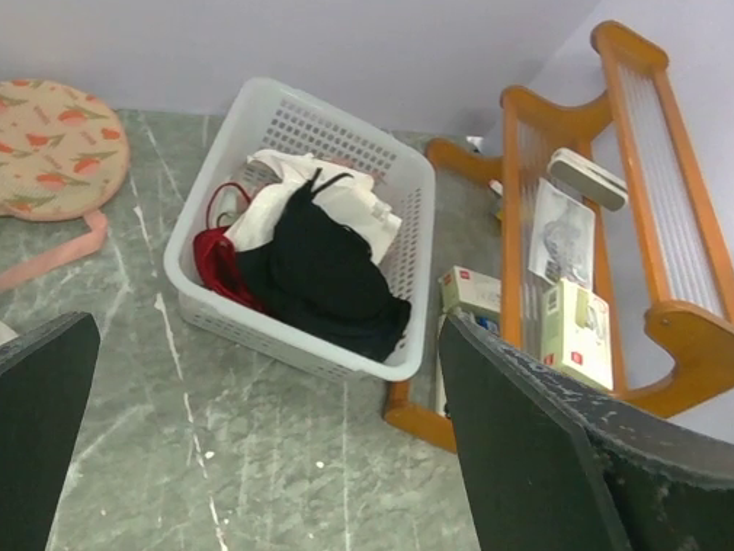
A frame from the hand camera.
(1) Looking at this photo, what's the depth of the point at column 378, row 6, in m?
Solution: 0.796 m.
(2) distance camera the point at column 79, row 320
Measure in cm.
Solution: 13.2 cm.
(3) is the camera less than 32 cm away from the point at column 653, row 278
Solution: Nope.
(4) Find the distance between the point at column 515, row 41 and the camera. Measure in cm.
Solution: 95.2 cm.
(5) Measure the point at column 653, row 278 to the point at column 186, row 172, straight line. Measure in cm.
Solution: 51.1 cm.
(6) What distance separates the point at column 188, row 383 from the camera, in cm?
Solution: 59.7 cm.
